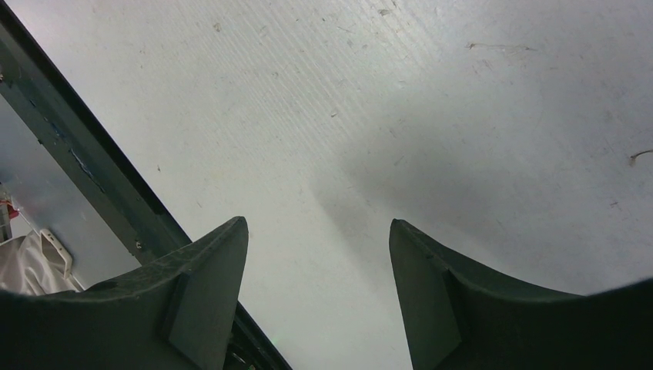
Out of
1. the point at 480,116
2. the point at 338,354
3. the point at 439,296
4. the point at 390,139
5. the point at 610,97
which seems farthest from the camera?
the point at 338,354

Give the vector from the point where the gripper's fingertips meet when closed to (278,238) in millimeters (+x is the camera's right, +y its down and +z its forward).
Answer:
(-30, 21, 92)

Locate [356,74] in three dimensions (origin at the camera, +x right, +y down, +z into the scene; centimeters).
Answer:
(1.5, -4.9, 15.0)

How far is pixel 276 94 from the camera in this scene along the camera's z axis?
0.592 ft

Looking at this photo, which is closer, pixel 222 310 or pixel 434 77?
pixel 222 310

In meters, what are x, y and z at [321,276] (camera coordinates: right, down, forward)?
(-0.002, 0.064, 0.235)

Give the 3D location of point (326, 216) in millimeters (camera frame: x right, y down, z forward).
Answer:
(2, 19, 203)

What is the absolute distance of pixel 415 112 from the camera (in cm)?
14.3

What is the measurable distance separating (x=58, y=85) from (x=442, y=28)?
374 mm

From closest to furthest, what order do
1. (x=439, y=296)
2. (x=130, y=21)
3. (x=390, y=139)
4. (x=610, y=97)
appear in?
1. (x=439, y=296)
2. (x=610, y=97)
3. (x=390, y=139)
4. (x=130, y=21)

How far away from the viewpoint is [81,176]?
0.395 metres

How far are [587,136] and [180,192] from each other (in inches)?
10.91

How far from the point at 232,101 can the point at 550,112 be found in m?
0.161

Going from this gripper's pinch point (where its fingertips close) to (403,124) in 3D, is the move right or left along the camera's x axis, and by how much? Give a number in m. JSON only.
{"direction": "right", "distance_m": 0.039}

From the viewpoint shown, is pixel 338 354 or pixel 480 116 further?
pixel 338 354

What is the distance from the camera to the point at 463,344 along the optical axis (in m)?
0.071

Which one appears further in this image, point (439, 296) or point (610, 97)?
point (610, 97)

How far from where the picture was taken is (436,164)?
149mm

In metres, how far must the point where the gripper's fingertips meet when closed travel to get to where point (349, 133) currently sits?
0.049

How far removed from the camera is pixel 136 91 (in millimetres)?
251

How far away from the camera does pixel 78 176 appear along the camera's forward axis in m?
0.402

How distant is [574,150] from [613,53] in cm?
3.3

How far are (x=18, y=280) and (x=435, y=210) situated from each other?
120.3 cm

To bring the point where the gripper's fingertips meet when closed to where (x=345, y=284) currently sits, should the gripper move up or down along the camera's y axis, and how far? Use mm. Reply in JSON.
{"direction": "down", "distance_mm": 49}

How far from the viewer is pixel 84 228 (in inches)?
19.68

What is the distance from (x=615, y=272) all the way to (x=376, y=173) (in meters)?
0.104

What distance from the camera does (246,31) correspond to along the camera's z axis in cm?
17.1
